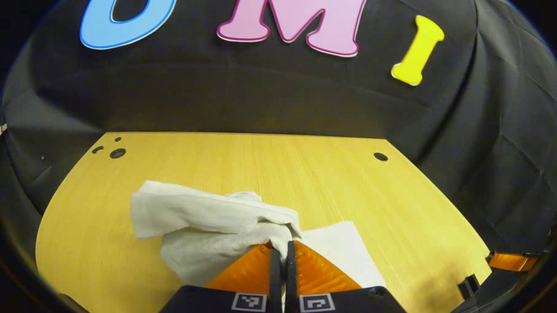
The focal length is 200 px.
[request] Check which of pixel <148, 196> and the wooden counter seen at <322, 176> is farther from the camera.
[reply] wooden counter seen at <322, 176>
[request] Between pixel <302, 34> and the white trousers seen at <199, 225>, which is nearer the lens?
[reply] white trousers seen at <199, 225>
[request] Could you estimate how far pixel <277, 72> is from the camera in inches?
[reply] 17.8
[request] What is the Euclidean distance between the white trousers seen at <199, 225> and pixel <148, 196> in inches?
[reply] 1.8
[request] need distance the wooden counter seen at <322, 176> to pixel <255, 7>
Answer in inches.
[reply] 19.0
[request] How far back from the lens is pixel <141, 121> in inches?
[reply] 19.2
